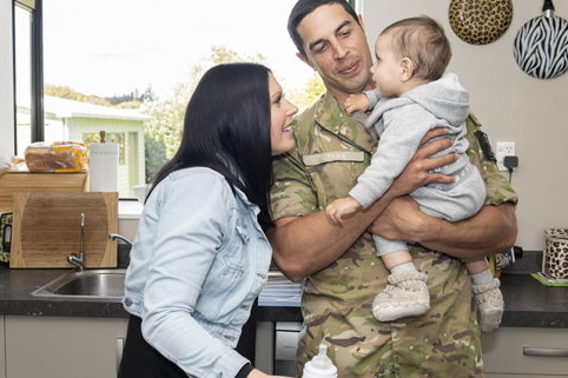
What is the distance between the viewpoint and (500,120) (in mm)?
2205

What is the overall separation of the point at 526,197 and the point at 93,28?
231 centimetres

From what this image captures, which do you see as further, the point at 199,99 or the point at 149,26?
the point at 149,26

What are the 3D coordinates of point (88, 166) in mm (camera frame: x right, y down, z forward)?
(-968, -111, 2481)

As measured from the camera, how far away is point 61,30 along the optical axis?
2.71 m

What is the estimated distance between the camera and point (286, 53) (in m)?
2.65

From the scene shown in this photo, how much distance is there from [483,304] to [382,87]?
67 centimetres

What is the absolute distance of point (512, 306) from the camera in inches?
68.6

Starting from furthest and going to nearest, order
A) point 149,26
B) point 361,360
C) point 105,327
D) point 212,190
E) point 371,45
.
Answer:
point 149,26
point 371,45
point 105,327
point 361,360
point 212,190

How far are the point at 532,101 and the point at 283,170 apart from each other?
4.53 feet

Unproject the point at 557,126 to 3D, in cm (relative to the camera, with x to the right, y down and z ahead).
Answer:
(116, -27, 220)

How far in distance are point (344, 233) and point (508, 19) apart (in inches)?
58.1

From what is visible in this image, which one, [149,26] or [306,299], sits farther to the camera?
[149,26]

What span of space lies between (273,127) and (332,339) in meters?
0.54

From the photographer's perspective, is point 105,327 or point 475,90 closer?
point 105,327

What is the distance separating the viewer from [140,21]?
2.70 m

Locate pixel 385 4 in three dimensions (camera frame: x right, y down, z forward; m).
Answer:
(0.43, -0.79, 2.17)

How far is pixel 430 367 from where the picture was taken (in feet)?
4.14

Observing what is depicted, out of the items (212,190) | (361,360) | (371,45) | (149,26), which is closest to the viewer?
(212,190)

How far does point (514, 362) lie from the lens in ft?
5.73

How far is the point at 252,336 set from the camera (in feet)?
4.00

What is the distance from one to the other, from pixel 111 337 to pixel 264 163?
3.28 feet

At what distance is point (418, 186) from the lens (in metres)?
1.25
